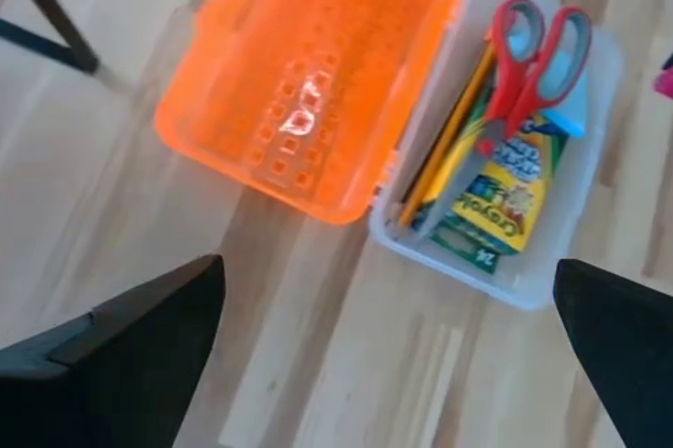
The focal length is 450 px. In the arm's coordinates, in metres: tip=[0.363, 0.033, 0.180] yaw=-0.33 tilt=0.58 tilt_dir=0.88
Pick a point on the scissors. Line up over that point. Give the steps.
Scissors: at (531, 50)
Going straight down, the gripper lands at: (309, 285)
Offset right in the image ≈ 0.142 m
Offset up in the image ≈ 0.154 m
Image right, in the arm's axes = (cos(yaw), sin(yaw)) = (cos(-0.33), sin(-0.33)) = (0.946, -0.324)
Image up, in the arm's axes = (-sin(yaw), cos(yaw)) = (0.324, 0.946)
Move = offset right * image right + offset up * image up = 0.142 * (0.946, -0.324) + 0.154 * (0.324, 0.946) = (0.184, 0.100) m
New position = tip + move = (0.363, 0.033) + (0.184, 0.100) = (0.547, 0.133) m
Distance to move = sqrt(0.184^2 + 0.100^2) = 0.209 m
Lined up before the move (within 0.02 m)? 0.209 >= 0.02, so no
